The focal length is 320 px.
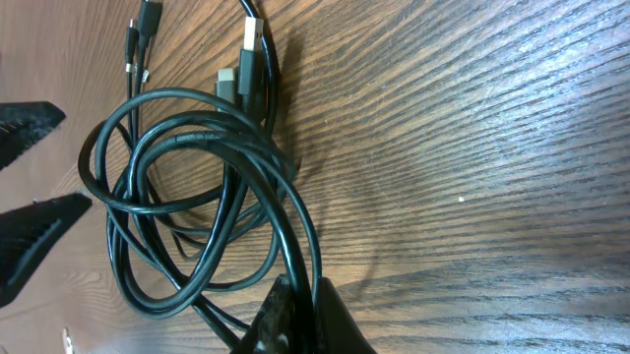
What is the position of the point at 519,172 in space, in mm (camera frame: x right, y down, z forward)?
(64, -1, 98)

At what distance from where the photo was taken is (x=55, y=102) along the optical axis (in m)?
0.471

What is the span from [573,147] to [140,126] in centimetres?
29.0

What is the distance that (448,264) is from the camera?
11.7 cm

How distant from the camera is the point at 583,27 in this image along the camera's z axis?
0.083 meters

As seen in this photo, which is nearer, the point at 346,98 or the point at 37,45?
the point at 346,98

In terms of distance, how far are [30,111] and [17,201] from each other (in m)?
0.796

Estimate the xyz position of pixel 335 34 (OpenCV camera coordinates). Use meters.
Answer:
(0.010, -0.059, 0.133)

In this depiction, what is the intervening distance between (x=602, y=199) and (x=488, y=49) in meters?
0.053

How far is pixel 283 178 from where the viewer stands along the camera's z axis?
0.130 metres

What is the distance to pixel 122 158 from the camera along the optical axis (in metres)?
0.317

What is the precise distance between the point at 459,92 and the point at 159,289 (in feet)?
1.029

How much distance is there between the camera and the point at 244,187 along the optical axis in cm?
13.6

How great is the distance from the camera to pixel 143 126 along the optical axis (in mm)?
272

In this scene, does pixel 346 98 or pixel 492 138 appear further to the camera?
pixel 346 98

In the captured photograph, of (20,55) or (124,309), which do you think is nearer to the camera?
(124,309)

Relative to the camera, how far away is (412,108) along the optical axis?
0.117 metres

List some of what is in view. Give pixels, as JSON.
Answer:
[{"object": "cables", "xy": [197, 187]}]
